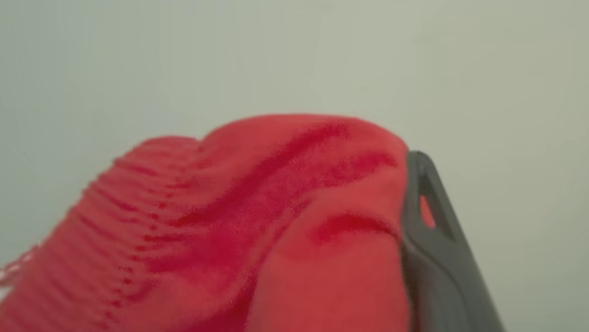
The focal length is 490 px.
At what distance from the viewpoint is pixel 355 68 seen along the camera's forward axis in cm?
41.9

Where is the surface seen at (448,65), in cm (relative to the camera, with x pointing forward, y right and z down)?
(41.4, 13.8, -9.2)

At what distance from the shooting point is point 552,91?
427 mm

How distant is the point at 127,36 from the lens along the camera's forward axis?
402mm

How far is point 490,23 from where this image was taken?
15.48 inches

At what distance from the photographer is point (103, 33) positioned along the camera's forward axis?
402 mm

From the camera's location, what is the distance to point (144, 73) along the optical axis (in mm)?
419

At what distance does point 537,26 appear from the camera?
1.293 ft

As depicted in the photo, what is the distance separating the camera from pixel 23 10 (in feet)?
1.33

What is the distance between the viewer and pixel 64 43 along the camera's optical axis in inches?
16.18
